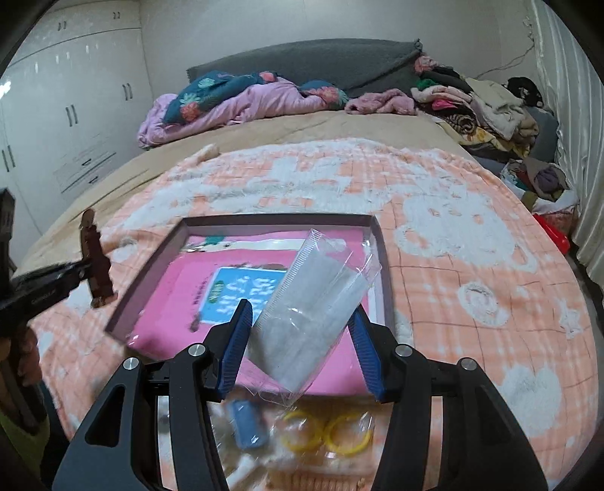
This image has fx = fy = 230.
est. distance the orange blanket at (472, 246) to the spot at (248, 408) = 34.7 centimeters.
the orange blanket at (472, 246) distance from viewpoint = 27.4 centimeters.
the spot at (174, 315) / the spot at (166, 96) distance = 184.1 centimeters.
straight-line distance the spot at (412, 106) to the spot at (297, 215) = 125.7 centimeters.
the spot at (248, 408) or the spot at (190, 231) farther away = The spot at (190, 231).
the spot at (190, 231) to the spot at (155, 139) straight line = 142.3 centimeters.
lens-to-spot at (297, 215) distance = 31.8 centimeters.
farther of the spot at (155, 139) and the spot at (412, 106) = The spot at (155, 139).
